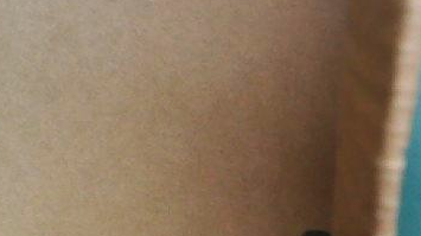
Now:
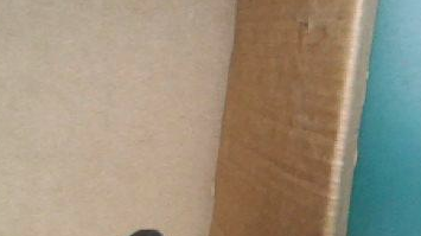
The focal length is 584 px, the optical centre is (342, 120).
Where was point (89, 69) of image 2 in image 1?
out of view
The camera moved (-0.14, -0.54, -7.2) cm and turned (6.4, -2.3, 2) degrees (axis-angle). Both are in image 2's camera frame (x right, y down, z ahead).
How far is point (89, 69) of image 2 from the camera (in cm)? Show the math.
In image 1: out of view, so can't triangulate
Estimated depth ≈ 25.8 cm
